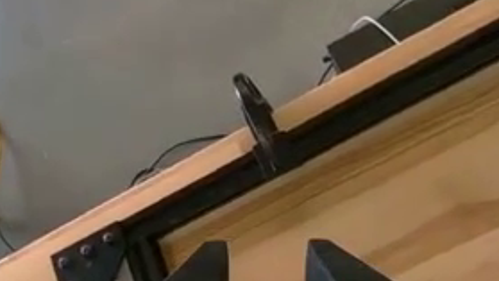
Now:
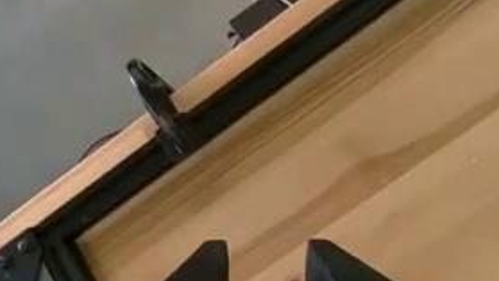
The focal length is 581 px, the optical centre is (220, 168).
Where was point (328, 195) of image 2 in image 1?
[418, 236]
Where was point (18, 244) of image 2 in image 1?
[104, 235]
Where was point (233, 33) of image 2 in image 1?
[329, 58]
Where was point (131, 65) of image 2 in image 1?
[237, 78]
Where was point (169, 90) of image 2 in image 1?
[269, 107]
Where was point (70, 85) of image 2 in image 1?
[157, 87]
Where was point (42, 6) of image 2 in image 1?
[140, 8]
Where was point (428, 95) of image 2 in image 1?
out of view
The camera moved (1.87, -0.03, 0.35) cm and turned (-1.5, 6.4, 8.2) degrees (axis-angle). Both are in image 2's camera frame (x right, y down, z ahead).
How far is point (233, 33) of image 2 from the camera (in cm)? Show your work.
In image 1: (329, 58)
Lens distortion: small
With the camera's turn undone = (329, 58) rotated by (1.5, -6.4, -8.2) degrees = (246, 34)
Disparity in x = 246 - 233 = 13 px
Pixels from centre = 246 - 220 = 26 px
Depth = (focal length * move right - pixels from centre * move ahead) / disparity = (581 * 1.87 - 26 * 0.35) / 13 = (1086.47 - 9.1) / 13 = 1077.37 / 13 = 82.9 cm
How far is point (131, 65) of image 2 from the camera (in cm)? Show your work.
In image 1: (237, 78)
Lens distortion: small
With the camera's turn undone = (237, 78) rotated by (1.5, -6.4, -8.2) degrees = (158, 65)
Disparity in x = 158 - 131 = 27 px
Pixels from centre = 158 - 220 = -62 px
Depth = (focal length * move right - pixels from centre * move ahead) / disparity = (581 * 1.87 - (-62) * 0.35) / 27 = (1086.47 - (-21.7)) / 27 = 1108.17 / 27 = 41.0 cm
